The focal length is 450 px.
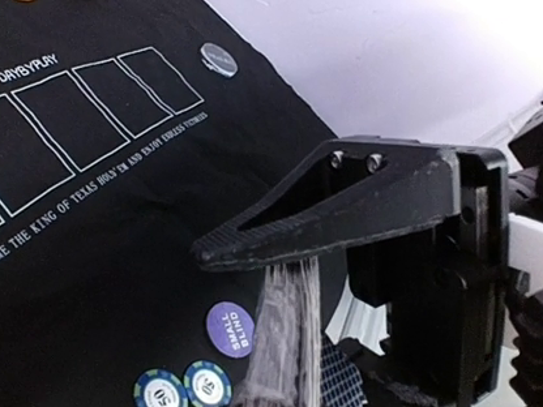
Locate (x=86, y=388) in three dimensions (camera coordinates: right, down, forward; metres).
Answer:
(-0.111, 0.112, 0.237)

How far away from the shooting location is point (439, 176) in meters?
0.12

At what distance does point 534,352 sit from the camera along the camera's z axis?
0.346ft

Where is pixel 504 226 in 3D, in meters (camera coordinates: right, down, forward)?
(0.078, 0.008, 0.135)

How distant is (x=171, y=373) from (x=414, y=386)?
0.19 m

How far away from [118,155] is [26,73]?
0.12 m

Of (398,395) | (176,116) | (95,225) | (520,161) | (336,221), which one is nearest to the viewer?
(336,221)

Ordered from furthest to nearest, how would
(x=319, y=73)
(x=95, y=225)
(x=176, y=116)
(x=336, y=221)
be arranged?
(x=319, y=73)
(x=176, y=116)
(x=95, y=225)
(x=336, y=221)

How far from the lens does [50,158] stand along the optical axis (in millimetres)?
314

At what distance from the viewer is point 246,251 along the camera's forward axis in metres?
0.12

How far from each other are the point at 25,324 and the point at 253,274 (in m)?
0.21

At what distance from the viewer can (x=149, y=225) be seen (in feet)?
1.15

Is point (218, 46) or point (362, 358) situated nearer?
point (362, 358)

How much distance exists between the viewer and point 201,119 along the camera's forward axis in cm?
49.0

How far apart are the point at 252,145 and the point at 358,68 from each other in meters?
0.33

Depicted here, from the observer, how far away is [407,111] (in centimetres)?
75.1

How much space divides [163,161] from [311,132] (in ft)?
1.04

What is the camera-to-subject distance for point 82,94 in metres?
0.38

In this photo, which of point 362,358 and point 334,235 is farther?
point 362,358

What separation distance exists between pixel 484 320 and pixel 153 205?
0.29 m

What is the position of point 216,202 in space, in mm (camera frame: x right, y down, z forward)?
(-53, -1, 424)

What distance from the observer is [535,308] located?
102mm
